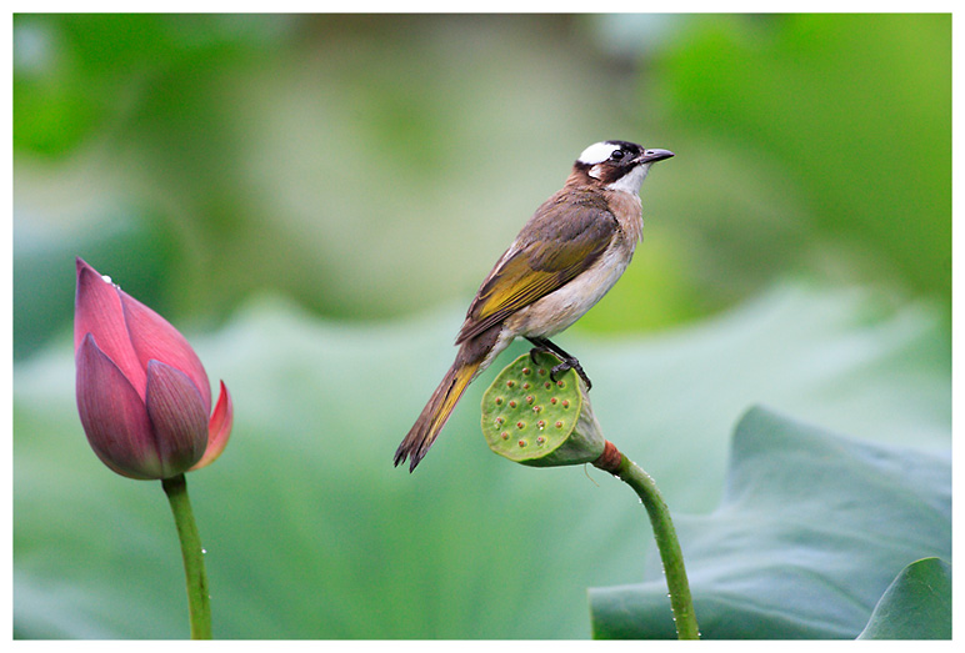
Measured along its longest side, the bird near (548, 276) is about 191 mm.
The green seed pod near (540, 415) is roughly 56 mm across.
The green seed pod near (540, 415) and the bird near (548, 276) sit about 85 mm from each other.
